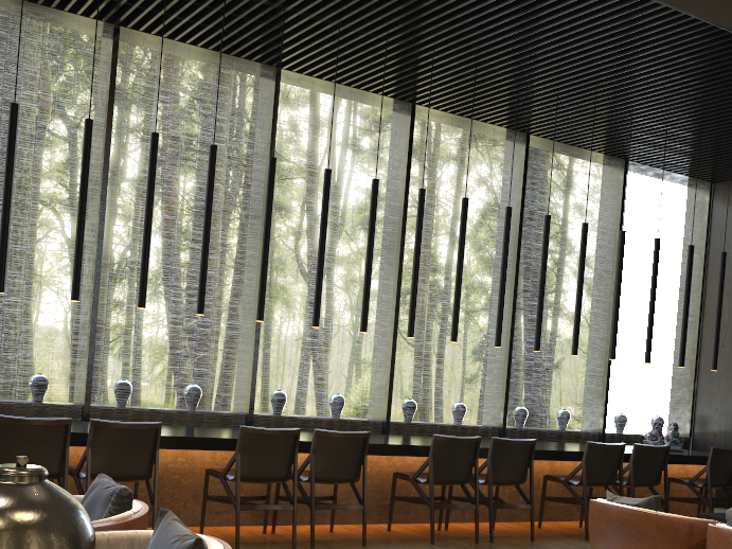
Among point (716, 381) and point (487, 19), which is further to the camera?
point (716, 381)

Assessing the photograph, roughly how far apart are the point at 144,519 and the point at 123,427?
6.76ft

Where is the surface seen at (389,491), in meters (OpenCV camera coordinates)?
(0.20, 1.81, 7.73)

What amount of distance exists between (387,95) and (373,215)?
196 cm

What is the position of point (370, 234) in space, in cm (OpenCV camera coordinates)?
(3, -32, 777)

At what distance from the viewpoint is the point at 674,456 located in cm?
910

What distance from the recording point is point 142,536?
334cm

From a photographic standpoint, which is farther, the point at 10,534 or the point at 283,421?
the point at 283,421

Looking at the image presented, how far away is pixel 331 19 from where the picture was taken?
298 inches

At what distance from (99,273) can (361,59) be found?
2895 mm

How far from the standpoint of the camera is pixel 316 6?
7351 mm

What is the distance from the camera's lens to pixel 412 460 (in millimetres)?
7865

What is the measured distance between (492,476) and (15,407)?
384cm

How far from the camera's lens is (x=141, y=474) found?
5.86 m

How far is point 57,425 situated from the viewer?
5544 mm

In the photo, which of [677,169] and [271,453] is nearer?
[271,453]

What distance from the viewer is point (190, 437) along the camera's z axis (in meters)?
6.46

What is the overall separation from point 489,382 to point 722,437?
10.8 ft

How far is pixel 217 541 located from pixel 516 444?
14.9 feet

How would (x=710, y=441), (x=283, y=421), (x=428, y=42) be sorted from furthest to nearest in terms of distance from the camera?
(x=710, y=441) > (x=283, y=421) > (x=428, y=42)

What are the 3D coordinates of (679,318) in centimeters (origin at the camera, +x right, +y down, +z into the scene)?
(382, 55, 1159)

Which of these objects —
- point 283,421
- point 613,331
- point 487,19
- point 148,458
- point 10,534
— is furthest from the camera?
point 613,331

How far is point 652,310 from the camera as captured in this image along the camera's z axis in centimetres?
953
